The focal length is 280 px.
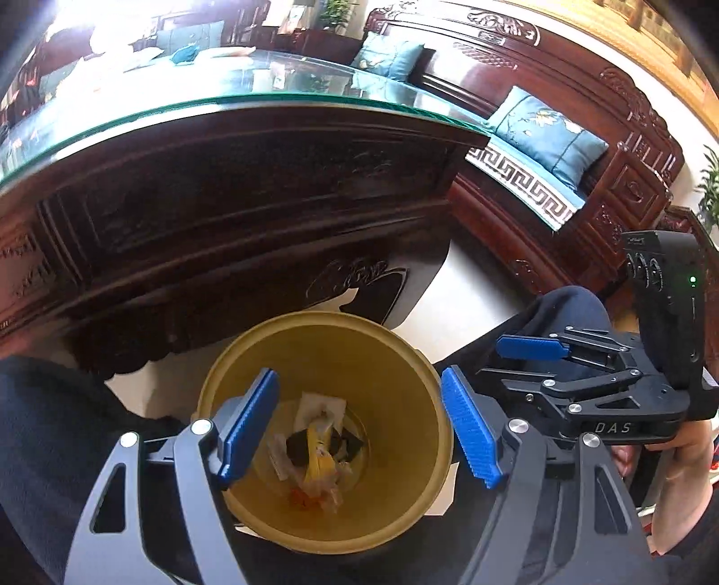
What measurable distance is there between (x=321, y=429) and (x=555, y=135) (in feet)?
4.015

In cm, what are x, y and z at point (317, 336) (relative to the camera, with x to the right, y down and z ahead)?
(-5.8, 4.8, 36.0)

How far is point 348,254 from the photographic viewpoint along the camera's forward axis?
0.342 meters

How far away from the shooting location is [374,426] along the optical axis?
45.8 centimetres

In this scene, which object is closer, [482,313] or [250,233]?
[250,233]

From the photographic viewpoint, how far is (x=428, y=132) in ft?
0.798

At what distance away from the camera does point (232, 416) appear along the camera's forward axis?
0.079 meters

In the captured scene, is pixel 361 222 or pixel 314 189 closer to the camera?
pixel 314 189

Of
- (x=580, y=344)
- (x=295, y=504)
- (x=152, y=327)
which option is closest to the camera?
(x=580, y=344)

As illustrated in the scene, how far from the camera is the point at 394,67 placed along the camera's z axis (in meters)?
1.180

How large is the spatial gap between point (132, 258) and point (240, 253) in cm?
10.6

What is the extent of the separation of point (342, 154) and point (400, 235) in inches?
6.67

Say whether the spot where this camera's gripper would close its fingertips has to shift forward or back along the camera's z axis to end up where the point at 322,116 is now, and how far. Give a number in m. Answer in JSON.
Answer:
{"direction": "forward", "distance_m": 0.042}

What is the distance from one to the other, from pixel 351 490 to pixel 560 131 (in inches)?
51.46

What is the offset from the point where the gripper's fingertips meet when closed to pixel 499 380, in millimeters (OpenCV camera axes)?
(82, 12, 15)

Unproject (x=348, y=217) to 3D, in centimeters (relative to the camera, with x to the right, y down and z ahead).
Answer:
(-1.5, -9.4, 30.3)

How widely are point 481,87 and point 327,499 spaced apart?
1.679 metres

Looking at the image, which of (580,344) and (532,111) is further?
(532,111)

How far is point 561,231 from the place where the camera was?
55.5 centimetres

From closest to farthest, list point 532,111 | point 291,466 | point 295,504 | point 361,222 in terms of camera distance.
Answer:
point 361,222
point 295,504
point 291,466
point 532,111

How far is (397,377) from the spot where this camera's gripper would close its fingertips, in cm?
25.9

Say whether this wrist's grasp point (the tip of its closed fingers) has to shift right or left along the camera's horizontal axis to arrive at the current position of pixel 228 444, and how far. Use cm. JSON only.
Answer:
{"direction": "left", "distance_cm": 3.9}

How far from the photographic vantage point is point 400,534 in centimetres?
20.1

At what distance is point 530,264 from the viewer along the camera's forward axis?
655mm

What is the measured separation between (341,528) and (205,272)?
0.318 metres

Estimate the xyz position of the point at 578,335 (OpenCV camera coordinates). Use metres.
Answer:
(0.169, 0.027, 0.165)

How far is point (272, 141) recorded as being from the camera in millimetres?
181
